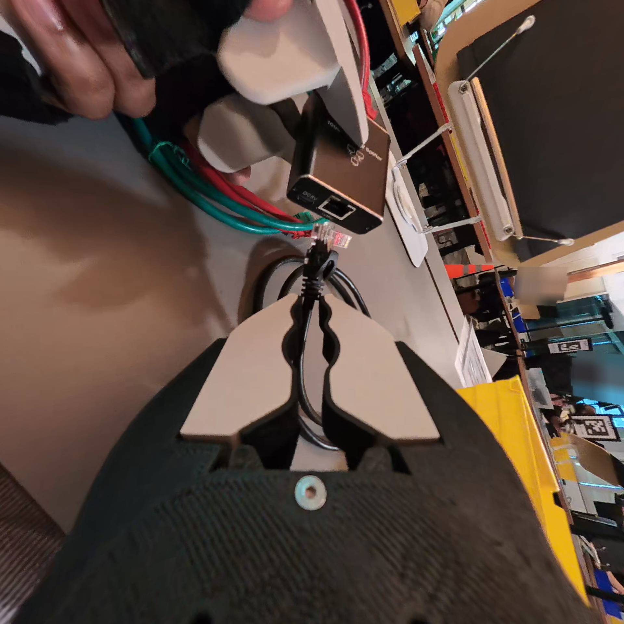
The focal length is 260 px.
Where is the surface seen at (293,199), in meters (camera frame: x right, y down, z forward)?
(-0.009, -0.057, 0.132)

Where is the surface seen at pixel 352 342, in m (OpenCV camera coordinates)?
(0.015, 0.011, 0.096)

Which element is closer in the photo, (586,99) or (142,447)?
(142,447)

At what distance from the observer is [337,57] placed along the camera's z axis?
10.6 cm

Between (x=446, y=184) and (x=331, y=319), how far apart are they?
6.070 feet

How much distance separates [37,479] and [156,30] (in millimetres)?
143

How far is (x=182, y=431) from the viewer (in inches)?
2.56

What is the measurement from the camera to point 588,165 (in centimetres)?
34.2

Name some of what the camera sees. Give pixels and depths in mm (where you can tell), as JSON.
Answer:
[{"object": "black ethernet cord", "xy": [315, 266]}, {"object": "white stand", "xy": [405, 216], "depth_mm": 483}, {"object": "grey table", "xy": [84, 253], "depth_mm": 109}, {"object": "yellow bin", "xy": [513, 449]}, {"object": "empty port", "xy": [335, 208], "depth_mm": 136}, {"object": "switch", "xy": [341, 179], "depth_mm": 127}]

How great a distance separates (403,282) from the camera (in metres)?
0.410

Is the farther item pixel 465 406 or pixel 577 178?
pixel 577 178

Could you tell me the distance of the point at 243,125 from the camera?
140 millimetres

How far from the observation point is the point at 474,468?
5.9cm

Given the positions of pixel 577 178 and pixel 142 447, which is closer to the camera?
pixel 142 447

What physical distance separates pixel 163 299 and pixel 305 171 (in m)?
0.091

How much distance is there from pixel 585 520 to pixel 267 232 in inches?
186.67

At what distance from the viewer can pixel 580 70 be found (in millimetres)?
315

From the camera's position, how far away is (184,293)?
0.137m
